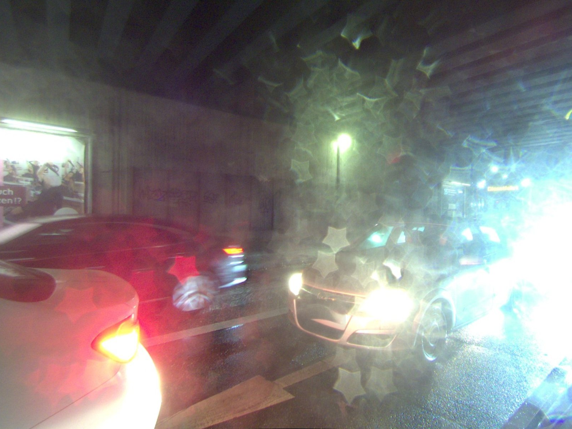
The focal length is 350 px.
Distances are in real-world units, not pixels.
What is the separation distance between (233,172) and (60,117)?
17.6 feet

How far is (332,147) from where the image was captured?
16258mm

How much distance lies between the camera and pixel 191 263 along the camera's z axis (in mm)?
5179

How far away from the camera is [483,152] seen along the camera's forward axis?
2355cm

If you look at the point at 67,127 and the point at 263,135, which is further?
the point at 263,135

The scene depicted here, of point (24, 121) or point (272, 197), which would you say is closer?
point (24, 121)

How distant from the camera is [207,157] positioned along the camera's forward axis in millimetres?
12218

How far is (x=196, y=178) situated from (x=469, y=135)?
14202mm

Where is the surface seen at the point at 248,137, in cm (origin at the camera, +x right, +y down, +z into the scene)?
(-140, -278, 1330)

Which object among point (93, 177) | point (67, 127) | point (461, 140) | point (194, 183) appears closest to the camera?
point (67, 127)

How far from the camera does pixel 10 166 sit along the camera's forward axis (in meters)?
8.72

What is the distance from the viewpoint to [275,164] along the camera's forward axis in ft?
46.3

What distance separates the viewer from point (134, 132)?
10636 mm

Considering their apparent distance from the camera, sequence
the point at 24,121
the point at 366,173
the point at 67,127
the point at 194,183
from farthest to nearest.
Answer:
the point at 366,173, the point at 194,183, the point at 67,127, the point at 24,121

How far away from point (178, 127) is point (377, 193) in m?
11.1

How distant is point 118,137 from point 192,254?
22.7ft

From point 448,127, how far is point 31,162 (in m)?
16.2

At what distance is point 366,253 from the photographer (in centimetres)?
455

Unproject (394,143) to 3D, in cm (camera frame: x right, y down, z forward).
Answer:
(654, -412, 2114)

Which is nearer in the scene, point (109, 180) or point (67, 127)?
point (67, 127)

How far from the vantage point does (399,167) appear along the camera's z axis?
66.0 ft

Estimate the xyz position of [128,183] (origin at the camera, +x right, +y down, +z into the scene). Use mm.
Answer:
(-4615, -877, 10568)

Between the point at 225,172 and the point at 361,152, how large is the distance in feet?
26.1
